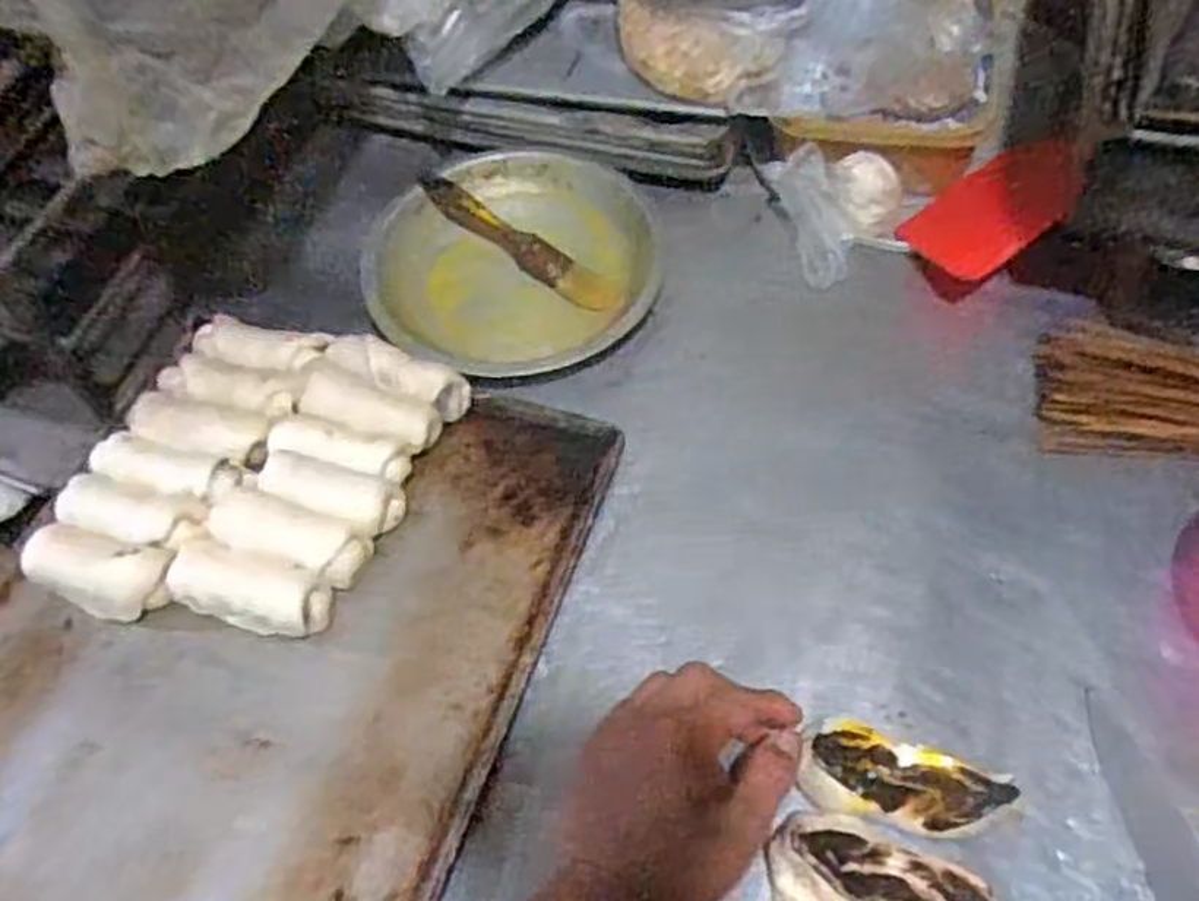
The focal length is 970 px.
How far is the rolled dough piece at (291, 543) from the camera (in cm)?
58.1
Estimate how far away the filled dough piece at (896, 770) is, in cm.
49.1
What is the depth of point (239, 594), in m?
0.552
